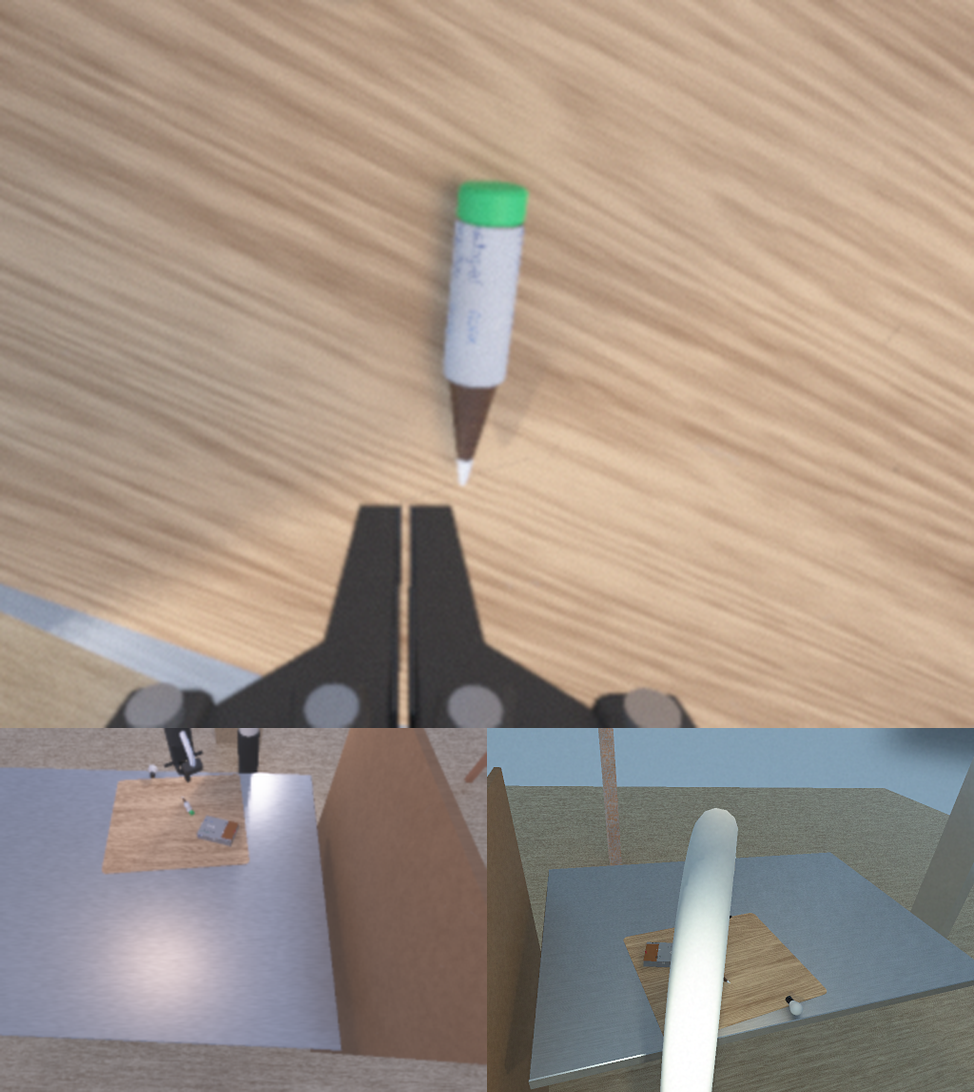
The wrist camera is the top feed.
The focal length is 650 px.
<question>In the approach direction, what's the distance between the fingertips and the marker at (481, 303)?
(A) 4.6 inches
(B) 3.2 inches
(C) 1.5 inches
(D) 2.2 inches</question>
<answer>(B) 3.2 inches</answer>
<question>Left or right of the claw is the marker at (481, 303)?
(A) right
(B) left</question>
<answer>(A) right</answer>
